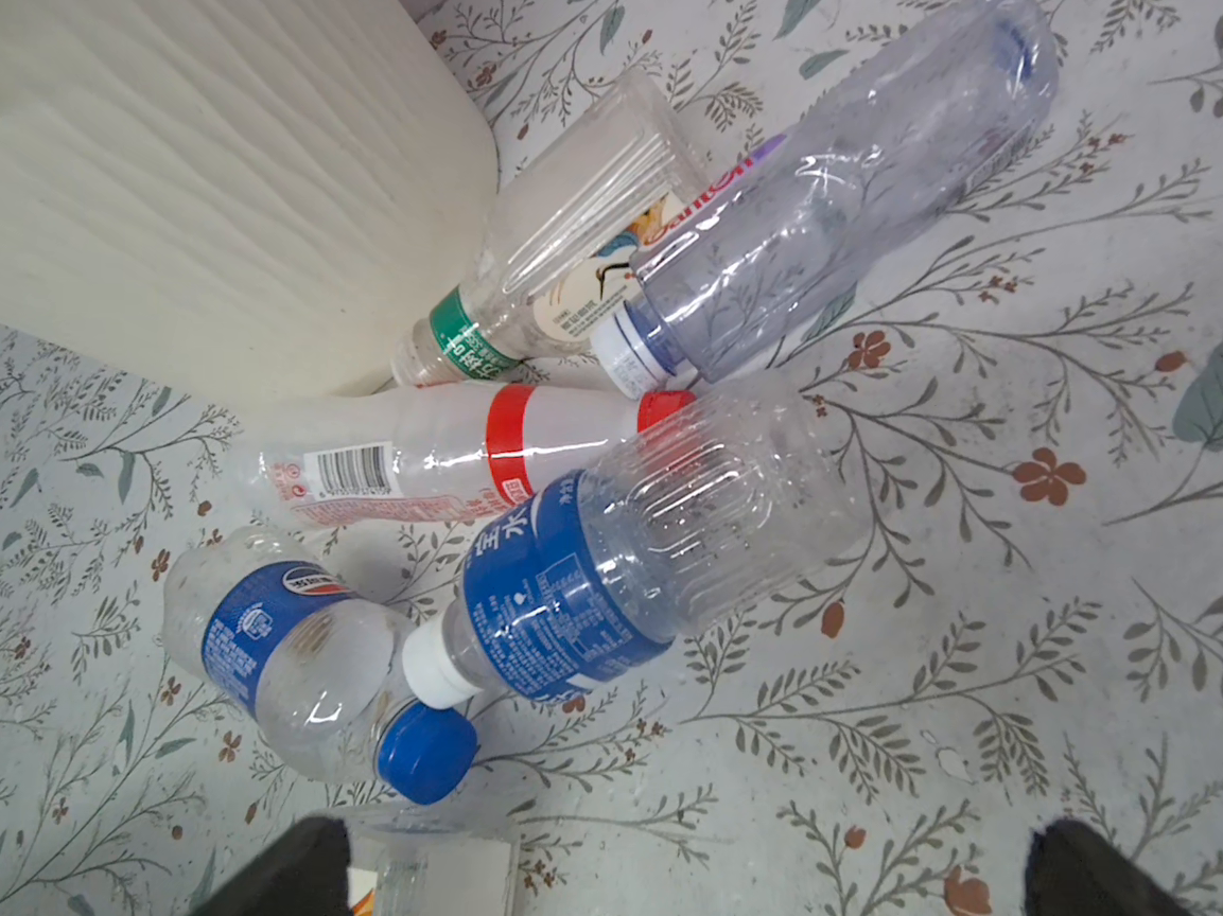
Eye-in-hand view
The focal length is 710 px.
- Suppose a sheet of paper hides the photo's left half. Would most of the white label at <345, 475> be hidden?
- Yes
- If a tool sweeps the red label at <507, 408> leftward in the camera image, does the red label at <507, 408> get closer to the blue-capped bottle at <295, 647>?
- Yes
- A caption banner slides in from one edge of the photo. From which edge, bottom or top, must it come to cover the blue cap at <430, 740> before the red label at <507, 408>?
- Bottom
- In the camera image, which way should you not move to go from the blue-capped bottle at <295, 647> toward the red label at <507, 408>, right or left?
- Left
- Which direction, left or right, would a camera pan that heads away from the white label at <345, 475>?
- Right
